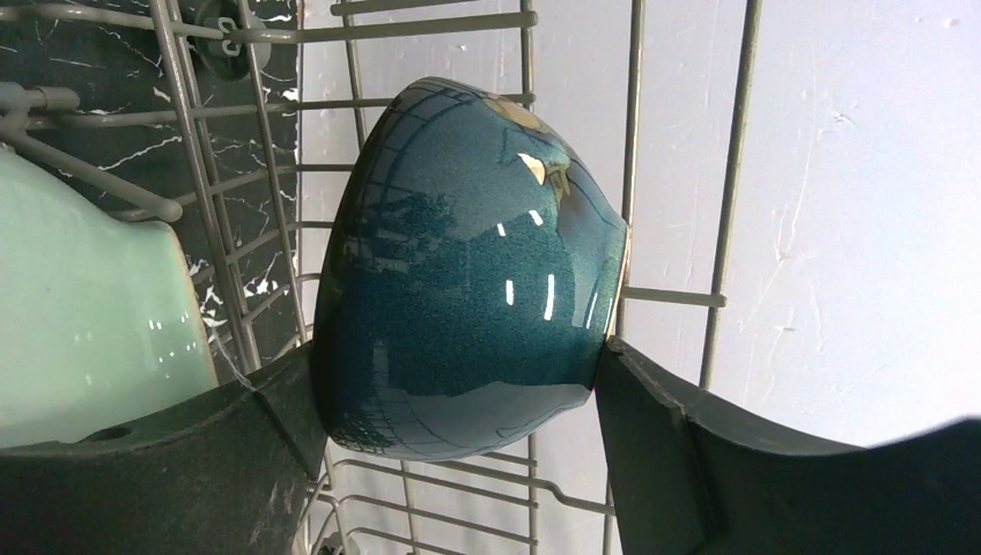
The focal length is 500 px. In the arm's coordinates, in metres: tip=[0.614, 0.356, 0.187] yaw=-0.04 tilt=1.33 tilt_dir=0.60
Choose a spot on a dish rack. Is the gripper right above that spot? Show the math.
Dish rack: at (243, 37)
Spot straight below the gripper: (71, 298)
Error right in the picture ≈ 0.063 m
Error up in the picture ≈ 0.104 m
Picture right, in the arm's axes = (cos(yaw), sin(yaw)) = (cos(-0.04), sin(-0.04)) = (0.999, -0.040)
Picture up, in the arm's axes = (-sin(yaw), cos(yaw)) = (0.040, 0.999)
Move = error right · picture right + error up · picture up = 0.063 · (0.999, -0.040) + 0.104 · (0.040, 0.999) = (0.067, 0.101) m
Target = tip + move = (0.614, 0.356) + (0.067, 0.101) = (0.681, 0.457) m
Distance to move = √(0.067² + 0.101²) = 0.121 m
Lined up (within 0.02 m)? 0.121 ≥ 0.02, so no
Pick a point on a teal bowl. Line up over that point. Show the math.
Teal bowl: at (471, 274)
Spot straight below the gripper: (71, 298)
Error right in the picture ≈ -0.023 m (measured parallel to the ground, though from here the point appears right of the landing spot)
Error up in the picture ≈ 0.026 m
Picture right, in the arm's axes = (cos(yaw), sin(yaw)) = (cos(-0.04), sin(-0.04)) = (0.999, -0.040)
Picture up, in the arm's axes = (-sin(yaw), cos(yaw)) = (0.040, 0.999)
Move = error right · picture right + error up · picture up = -0.023 · (0.999, -0.040) + 0.026 · (0.040, 0.999) = (-0.022, 0.027) m
Target = tip + move = (0.614, 0.356) + (-0.022, 0.027) = (0.592, 0.383) m
Distance to move = √((-0.022)² + 0.027²) = 0.035 m
Lined up already (within 0.02 m)? 0.035 ≥ 0.02, so no
